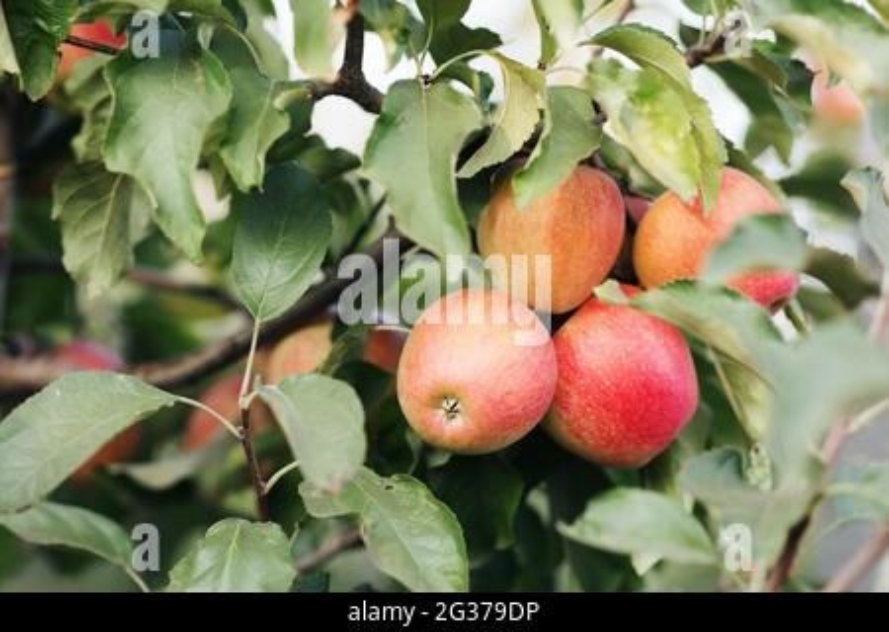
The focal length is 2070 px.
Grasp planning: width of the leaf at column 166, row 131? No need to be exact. About 46 millimetres, judging by the image.
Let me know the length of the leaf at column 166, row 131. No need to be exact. It's 80 millimetres long.
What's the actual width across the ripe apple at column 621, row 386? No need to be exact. I'd estimate 80 millimetres.
